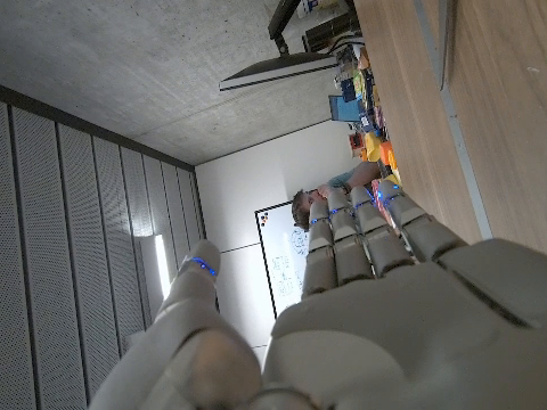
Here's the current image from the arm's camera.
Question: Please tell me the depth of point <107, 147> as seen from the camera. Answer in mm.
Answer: 1818

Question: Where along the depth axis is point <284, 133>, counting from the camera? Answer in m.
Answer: 2.467

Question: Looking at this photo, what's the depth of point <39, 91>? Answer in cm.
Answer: 143.1

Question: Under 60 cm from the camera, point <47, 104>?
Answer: no

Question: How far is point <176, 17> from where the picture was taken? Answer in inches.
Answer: 45.8

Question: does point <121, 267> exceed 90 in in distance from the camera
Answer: no

